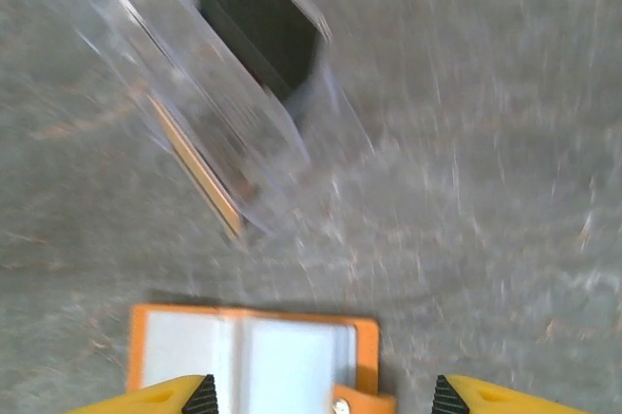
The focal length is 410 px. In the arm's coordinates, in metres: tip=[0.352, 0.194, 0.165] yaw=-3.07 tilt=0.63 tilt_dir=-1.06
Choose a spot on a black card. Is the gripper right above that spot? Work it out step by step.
Black card: pixel (261, 32)
Where the gripper would land: (401, 328)
Gap right in the image ≈ -0.038 m
Gap up in the image ≈ 0.121 m
Image right, in the arm's axes = (cos(yaw), sin(yaw)) = (cos(-3.07), sin(-3.07)) = (-0.997, -0.072)
Image up, in the arm's axes = (-sin(yaw), cos(yaw)) = (0.072, -0.997)
Move = gap right * image right + gap up * image up = -0.038 * (-0.997, -0.072) + 0.121 * (0.072, -0.997) = (0.047, -0.118) m
Goal = tip + move = (0.352, 0.194) + (0.047, -0.118) = (0.399, 0.076) m
Distance to move = sqrt(0.047^2 + (-0.118)^2) = 0.127 m
Lined up (within 0.02 m)? 0.127 >= 0.02, so no
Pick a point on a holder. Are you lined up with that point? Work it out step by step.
Holder: pixel (253, 403)
Where the gripper would land: (401, 328)
Gap right in the image ≈ -0.083 m
Gap up in the image ≈ -0.044 m
Image right, in the arm's axes = (cos(yaw), sin(yaw)) = (cos(-3.07), sin(-3.07)) = (-0.997, -0.072)
Image up, in the arm's axes = (-sin(yaw), cos(yaw)) = (0.072, -0.997)
Move = gap right * image right + gap up * image up = -0.083 * (-0.997, -0.072) + (-0.044) * (0.072, -0.997) = (0.080, 0.050) m
Goal = tip + move = (0.352, 0.194) + (0.080, 0.050) = (0.432, 0.244) m
Distance to move = sqrt(0.080^2 + 0.050^2) = 0.094 m
Lined up (within 0.02 m)? 0.094 >= 0.02, so no
